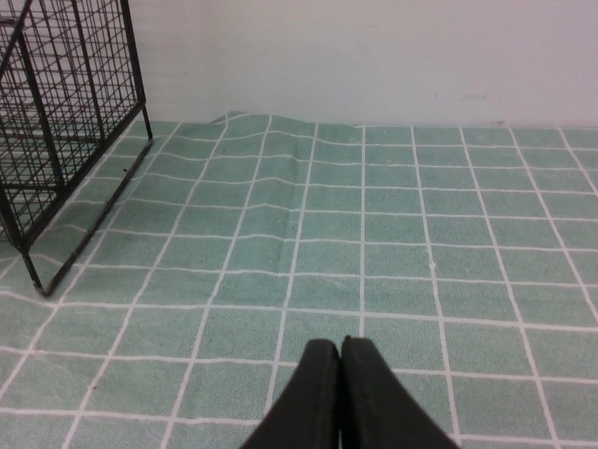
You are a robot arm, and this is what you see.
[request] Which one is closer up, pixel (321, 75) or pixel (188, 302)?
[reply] Pixel (188, 302).
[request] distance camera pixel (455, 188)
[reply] ~481 mm.
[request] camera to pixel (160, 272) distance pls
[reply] ~394 mm.
